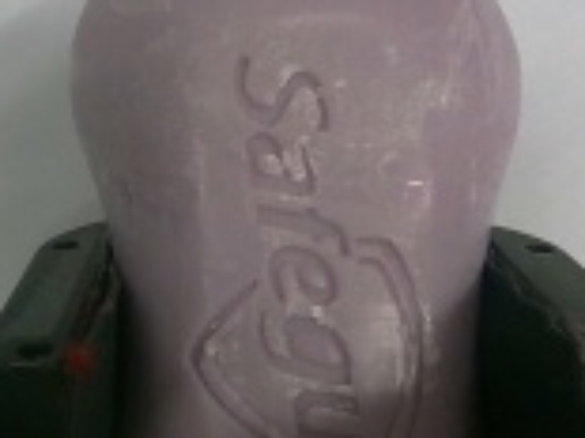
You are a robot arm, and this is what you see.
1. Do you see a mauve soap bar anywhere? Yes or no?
yes
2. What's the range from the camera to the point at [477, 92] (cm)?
8.6
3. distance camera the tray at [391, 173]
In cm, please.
no tray in this image
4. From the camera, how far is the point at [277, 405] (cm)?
7.4
